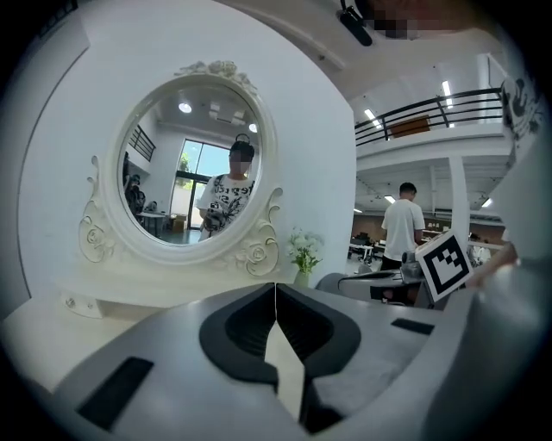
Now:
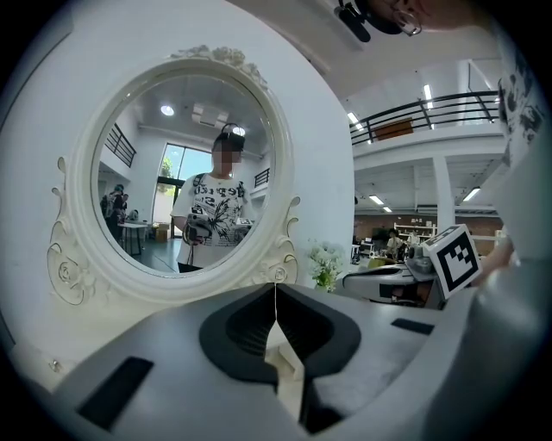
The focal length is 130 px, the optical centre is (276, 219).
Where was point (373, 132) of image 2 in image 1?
[388, 129]
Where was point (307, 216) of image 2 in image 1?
[296, 208]
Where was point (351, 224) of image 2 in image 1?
[350, 222]
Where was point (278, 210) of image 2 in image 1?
[260, 198]
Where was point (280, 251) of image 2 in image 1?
[262, 234]
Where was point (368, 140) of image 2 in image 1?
[384, 138]
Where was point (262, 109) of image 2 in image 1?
[253, 113]
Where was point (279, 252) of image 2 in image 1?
[261, 235]
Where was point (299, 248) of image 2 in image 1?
[283, 235]
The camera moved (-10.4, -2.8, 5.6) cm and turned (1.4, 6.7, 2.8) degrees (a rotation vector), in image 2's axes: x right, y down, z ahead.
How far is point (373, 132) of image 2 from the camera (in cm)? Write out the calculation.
Same point in image 1: (388, 129)
Lens distortion: too large to triangulate
Estimated depth: about 229.1 cm
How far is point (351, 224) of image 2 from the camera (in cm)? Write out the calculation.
Same point in image 1: (350, 222)
Lens distortion: too large to triangulate
Estimated depth: about 76.2 cm
